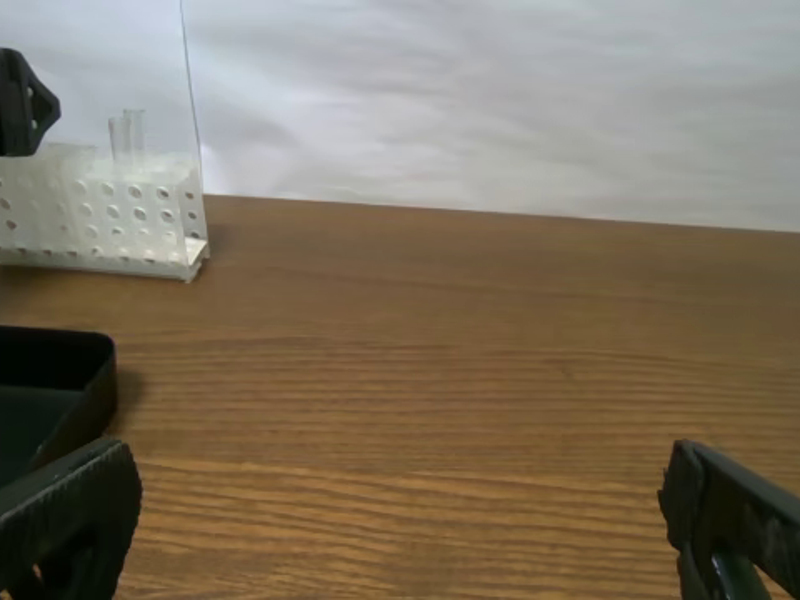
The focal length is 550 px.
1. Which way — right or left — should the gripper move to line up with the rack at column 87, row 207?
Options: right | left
left
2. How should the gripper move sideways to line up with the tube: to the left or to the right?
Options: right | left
left
